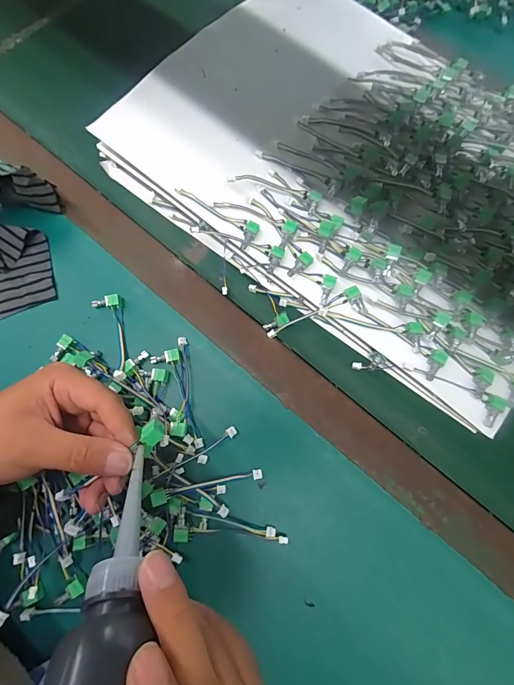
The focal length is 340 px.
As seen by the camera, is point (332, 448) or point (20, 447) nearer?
point (20, 447)

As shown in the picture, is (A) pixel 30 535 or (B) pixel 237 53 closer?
(A) pixel 30 535

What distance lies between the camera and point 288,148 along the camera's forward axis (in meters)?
0.356

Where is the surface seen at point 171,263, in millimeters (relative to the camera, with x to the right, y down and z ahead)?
(-91, -85, 366)

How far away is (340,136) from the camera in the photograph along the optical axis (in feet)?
1.191

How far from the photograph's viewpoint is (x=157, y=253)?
0.369m

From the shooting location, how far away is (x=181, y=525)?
11.22 inches

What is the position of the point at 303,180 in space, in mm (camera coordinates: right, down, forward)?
(48, -166, 350)

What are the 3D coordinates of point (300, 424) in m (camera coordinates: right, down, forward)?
(0.040, 0.077, 0.318)

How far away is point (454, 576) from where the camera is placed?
284 mm

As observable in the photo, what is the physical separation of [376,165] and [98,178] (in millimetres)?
318

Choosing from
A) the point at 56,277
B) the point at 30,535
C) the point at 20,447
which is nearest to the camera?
the point at 20,447

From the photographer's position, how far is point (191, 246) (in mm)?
389

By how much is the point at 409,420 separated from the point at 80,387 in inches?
11.52

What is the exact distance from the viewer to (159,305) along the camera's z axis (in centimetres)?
35.1

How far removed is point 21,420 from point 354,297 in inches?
10.85

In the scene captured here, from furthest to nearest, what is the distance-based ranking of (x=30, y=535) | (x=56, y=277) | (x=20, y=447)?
1. (x=56, y=277)
2. (x=30, y=535)
3. (x=20, y=447)

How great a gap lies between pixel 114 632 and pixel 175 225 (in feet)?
1.192

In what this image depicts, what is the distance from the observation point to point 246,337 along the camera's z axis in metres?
0.342

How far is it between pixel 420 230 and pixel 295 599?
35.1 cm

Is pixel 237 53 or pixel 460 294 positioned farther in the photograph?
pixel 237 53

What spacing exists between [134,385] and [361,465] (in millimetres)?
221

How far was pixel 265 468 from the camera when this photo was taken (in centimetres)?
30.8
